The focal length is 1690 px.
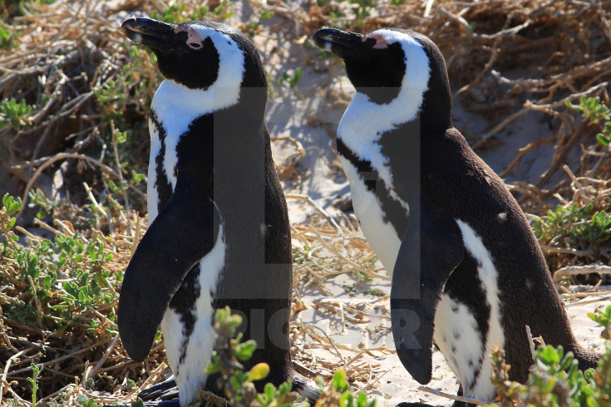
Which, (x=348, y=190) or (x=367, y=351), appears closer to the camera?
(x=367, y=351)

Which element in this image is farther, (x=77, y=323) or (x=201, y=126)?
(x=77, y=323)

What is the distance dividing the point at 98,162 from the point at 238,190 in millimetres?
2618

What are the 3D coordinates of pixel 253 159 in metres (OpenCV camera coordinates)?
(-0.14, -0.11, 4.42)

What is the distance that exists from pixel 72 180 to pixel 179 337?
3.21m

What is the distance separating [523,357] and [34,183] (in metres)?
3.67

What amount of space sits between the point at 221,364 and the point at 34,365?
73.4 inches

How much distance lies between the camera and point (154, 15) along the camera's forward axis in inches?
280

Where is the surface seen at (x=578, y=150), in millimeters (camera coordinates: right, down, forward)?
(1227, -237, 7555)

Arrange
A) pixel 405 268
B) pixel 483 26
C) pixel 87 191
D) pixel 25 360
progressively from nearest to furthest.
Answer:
pixel 405 268, pixel 25 360, pixel 87 191, pixel 483 26

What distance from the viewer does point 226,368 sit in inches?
107

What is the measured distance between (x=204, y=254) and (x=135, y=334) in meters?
0.28

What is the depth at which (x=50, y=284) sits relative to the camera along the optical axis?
17.0 feet

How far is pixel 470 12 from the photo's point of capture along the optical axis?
831cm

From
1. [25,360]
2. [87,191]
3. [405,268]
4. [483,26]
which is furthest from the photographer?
[483,26]

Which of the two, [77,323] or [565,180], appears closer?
[77,323]

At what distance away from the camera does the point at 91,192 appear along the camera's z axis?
740 cm

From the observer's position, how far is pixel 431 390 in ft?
11.3

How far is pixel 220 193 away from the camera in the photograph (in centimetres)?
435

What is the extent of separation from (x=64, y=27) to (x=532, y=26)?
2344mm

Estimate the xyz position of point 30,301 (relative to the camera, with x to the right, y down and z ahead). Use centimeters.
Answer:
(-87, 31, 533)

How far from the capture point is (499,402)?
12.8 feet

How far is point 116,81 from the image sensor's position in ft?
24.9
